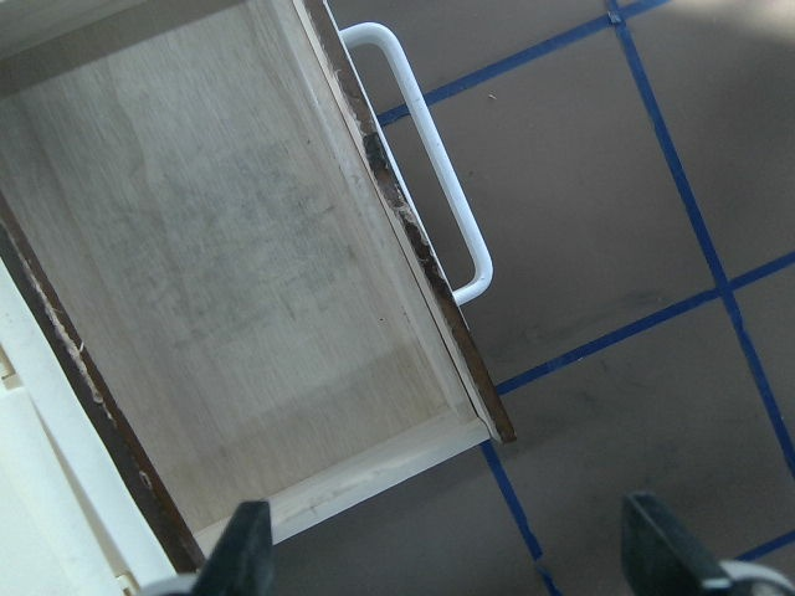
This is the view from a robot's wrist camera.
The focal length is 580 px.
- fingertips → the handle: 25.0 cm
